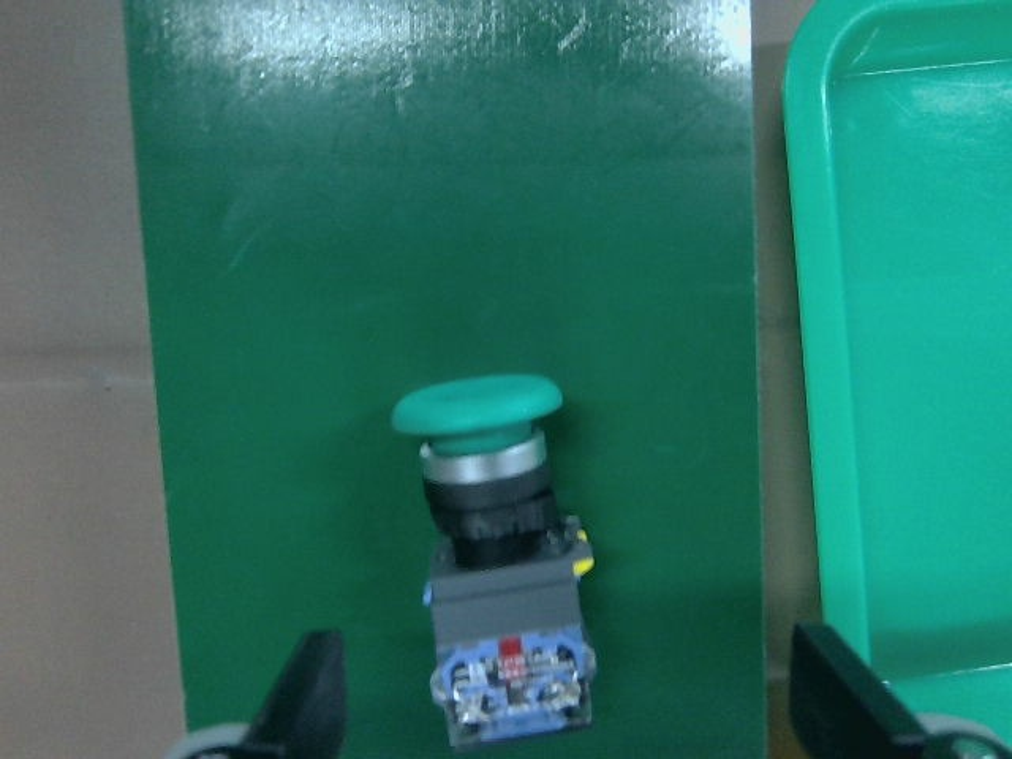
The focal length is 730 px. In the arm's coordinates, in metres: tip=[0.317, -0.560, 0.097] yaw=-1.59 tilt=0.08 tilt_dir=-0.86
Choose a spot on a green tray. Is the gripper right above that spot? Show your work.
Green tray: pixel (897, 86)
Going straight down, the gripper lands at: (565, 649)
Error right in the picture ≈ 0.128 m
Error up in the picture ≈ 0.153 m
Picture right, in the arm's axes = (cos(yaw), sin(yaw)) = (cos(-1.59), sin(-1.59)) = (-0.019, -1.000)
Picture up, in the arm's axes = (-sin(yaw), cos(yaw)) = (1.000, -0.019)
Move = error right · picture right + error up · picture up = 0.128 · (-0.019, -1.000) + 0.153 · (1.000, -0.019) = (0.151, -0.131) m
Goal = tip + move = (0.317, -0.560) + (0.151, -0.131) = (0.468, -0.691) m
Distance to move = √(0.151² + (-0.131)²) = 0.200 m
Lined up (within 0.02 m)? 0.200 ≥ 0.02, so no
